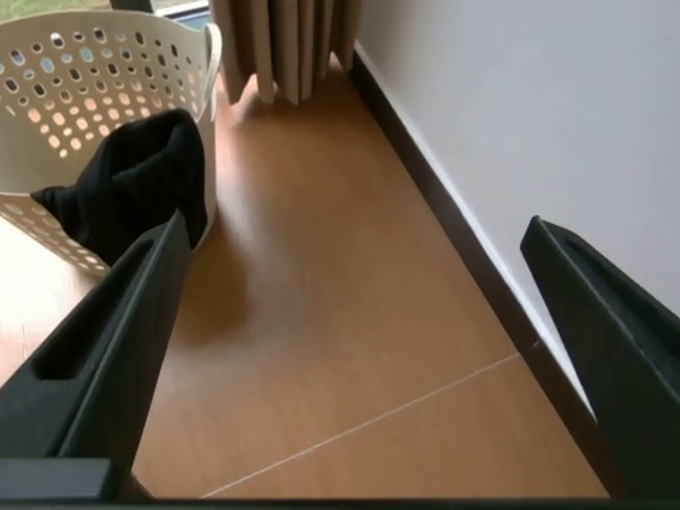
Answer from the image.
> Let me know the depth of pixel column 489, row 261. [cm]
83.6 centimetres, roughly.
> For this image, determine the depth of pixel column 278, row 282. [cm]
Estimated at 84.9 centimetres.
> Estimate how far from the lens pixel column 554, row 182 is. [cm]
It's roughly 64.1 centimetres from the lens.
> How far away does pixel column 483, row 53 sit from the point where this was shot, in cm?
The camera is 67.5 centimetres from pixel column 483, row 53.
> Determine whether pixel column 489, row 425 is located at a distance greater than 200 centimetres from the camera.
no
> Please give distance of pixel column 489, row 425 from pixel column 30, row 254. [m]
0.877 metres or so.
